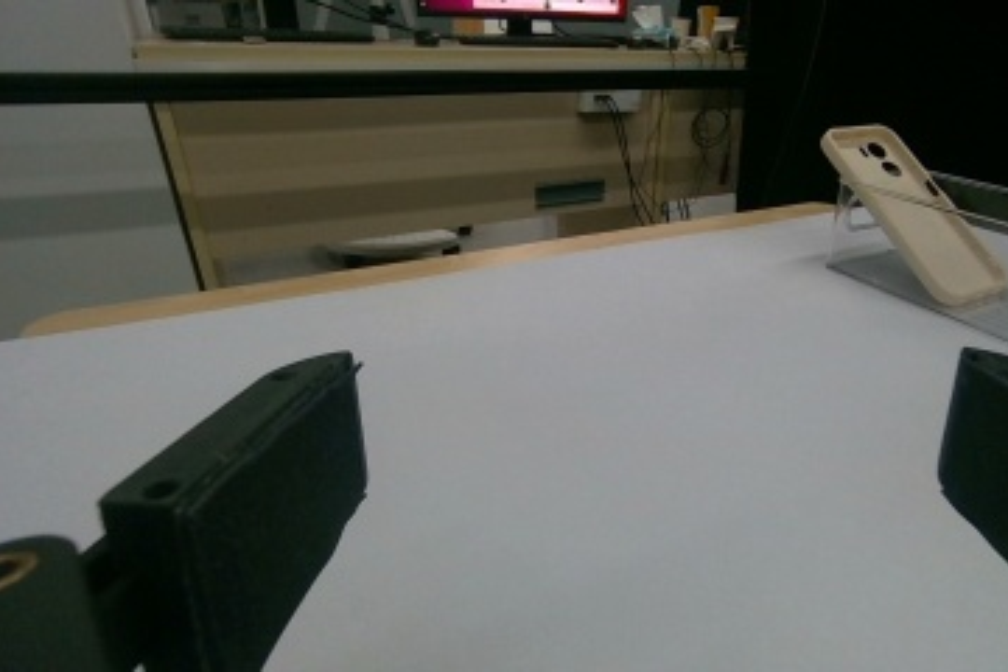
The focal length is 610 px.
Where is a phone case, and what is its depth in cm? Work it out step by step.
Location: (953, 264)
Edge pixels: (843, 126), (979, 297)
Apparent span = √((979 − 843)² + (297 − 126)²) = 218 px
Physical span ≈ 16.9 cm
Distance from the camera = focal length × physical span / apparent span = 610 × 16.9 / 218 = 47.3 cm
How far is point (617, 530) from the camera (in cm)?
23.1
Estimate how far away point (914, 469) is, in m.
0.267
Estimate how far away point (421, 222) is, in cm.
150.8
